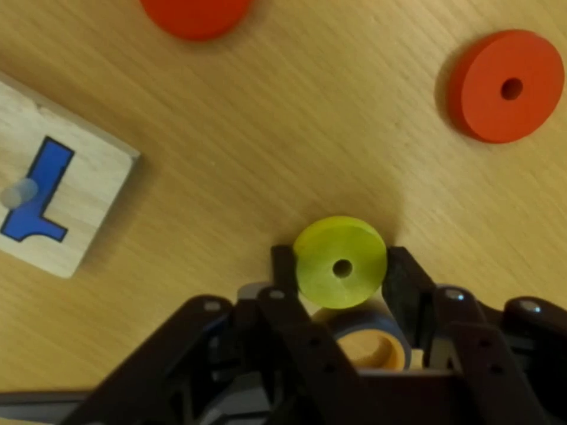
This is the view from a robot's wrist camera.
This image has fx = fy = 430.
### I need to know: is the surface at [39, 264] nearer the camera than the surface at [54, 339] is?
yes

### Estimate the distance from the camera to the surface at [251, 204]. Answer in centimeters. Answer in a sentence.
As far as I can tell, the surface at [251, 204] is 16.4 cm from the camera.

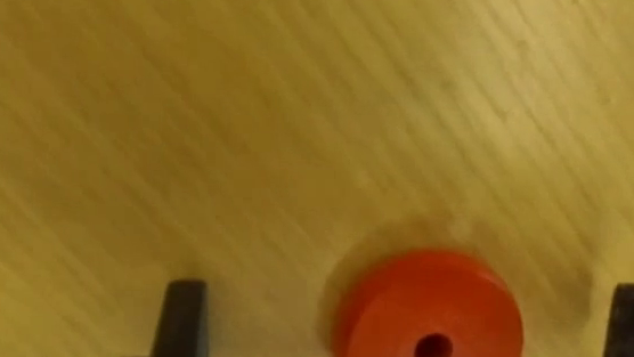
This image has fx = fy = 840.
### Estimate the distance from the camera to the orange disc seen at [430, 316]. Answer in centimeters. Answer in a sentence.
As far as I can tell, the orange disc seen at [430, 316] is 16.1 cm from the camera.

